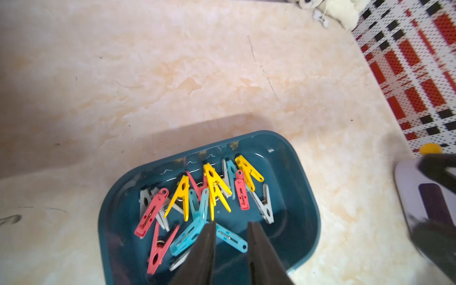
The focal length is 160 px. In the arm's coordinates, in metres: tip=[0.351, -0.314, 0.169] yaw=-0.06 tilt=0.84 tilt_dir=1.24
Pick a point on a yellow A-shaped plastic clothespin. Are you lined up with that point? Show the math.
Yellow A-shaped plastic clothespin: pixel (214, 180)
Going straight down, the gripper lands at: (202, 213)
Gap right in the picture ≈ 0.015 m
Gap up in the picture ≈ 0.041 m
Picture right, in the arm's axes = (cos(yaw), sin(yaw)) = (cos(-0.06), sin(-0.06)) = (0.998, -0.060)
Picture up, in the arm's axes = (-sin(yaw), cos(yaw)) = (0.060, 0.998)
Move = gap right * picture right + gap up * picture up = 0.015 * (0.998, -0.060) + 0.041 * (0.060, 0.998) = (0.017, 0.040) m
Goal = tip + move = (0.351, -0.314) + (0.017, 0.040) = (0.368, -0.274) m
Distance to move = sqrt(0.017^2 + 0.040^2) = 0.043 m
Lined up (within 0.02 m)? 0.043 >= 0.02, so no
